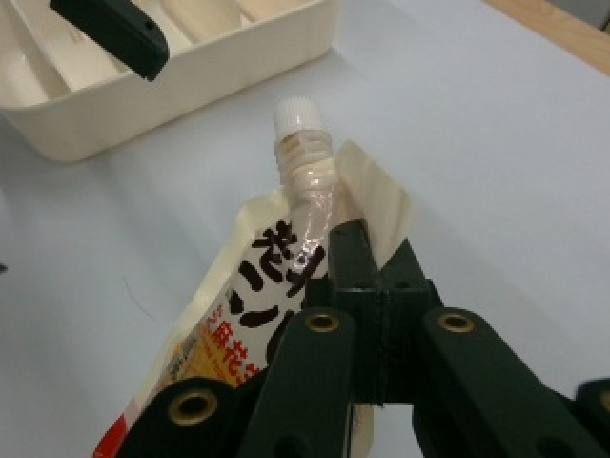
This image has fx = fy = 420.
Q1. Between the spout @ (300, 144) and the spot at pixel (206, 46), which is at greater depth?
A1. Probably the spot at pixel (206, 46).

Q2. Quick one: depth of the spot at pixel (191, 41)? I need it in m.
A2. The depth is 0.324 m.

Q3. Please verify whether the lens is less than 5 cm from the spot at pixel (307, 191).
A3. no

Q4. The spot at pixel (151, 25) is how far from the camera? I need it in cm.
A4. It's roughly 15.4 cm from the lens.

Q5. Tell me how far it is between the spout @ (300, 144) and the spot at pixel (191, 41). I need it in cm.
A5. 25.2 cm

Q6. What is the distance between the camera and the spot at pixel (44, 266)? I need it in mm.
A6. 221 mm, roughly.

